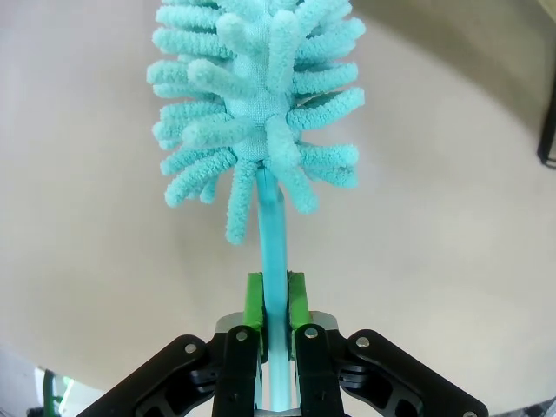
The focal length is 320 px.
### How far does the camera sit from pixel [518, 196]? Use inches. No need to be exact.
Roughly 10 inches.

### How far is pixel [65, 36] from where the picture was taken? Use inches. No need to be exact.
Close to 7 inches.

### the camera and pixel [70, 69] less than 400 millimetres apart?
Yes

